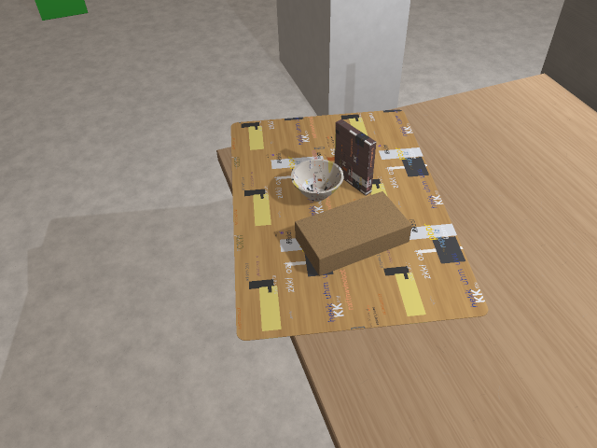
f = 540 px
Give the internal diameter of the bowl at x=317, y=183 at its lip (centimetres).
8 centimeters
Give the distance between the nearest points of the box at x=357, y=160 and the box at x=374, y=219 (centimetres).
4 centimeters
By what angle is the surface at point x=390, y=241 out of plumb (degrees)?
0°
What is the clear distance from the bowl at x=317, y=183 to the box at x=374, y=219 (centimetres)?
3 centimeters
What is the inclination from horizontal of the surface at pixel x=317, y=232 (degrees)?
0°
